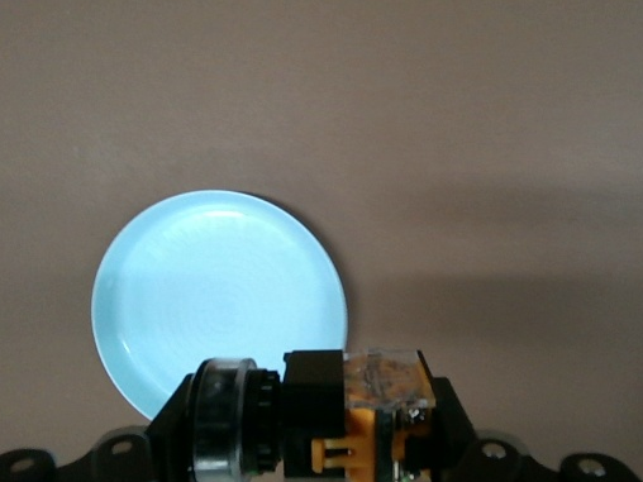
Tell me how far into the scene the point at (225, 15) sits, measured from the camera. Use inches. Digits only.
13.6
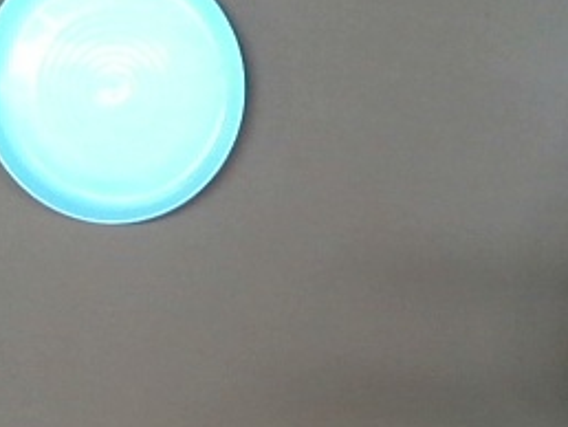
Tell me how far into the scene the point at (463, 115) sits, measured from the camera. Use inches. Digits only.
24.5
